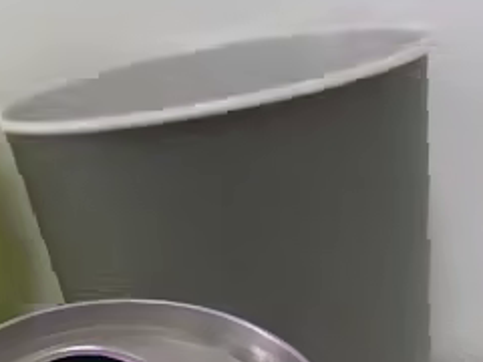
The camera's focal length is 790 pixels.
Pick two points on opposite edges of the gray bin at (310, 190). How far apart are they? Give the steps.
Physical span ≈ 16.4 cm
Edge pixels: (54, 268), (426, 265)
Span in pixels = √((426 - 54)² + (268 - 265)²) = 372 px
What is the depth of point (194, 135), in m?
0.282
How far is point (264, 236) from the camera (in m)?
0.298
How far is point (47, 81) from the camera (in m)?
0.496
